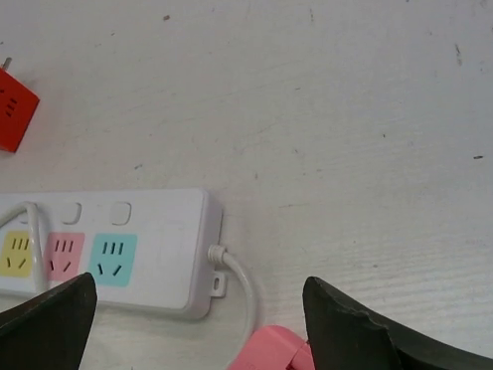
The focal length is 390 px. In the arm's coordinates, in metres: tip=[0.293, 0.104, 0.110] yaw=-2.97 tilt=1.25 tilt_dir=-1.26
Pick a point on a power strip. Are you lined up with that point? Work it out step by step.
Power strip: pixel (142, 242)
Where the gripper would land if lowered straight down: (266, 319)
Error right in the image ≈ -0.068 m
Error up in the image ≈ 0.047 m
Image right, in the arm's axes = (cos(yaw), sin(yaw)) = (cos(-2.97), sin(-2.97)) = (-0.985, -0.171)
Image up, in the arm's axes = (-sin(yaw), cos(yaw)) = (0.171, -0.985)
Move = error right × image right + error up × image up = -0.068 × (-0.985, -0.171) + 0.047 × (0.171, -0.985) = (0.075, -0.035) m
New position = tip + move = (0.293, 0.104) + (0.075, -0.035) = (0.368, 0.069) m
Length of the move = √(0.075² + (-0.035)²) = 0.083 m
Lined up (within 0.02 m)? 0.083 ≥ 0.02, so no
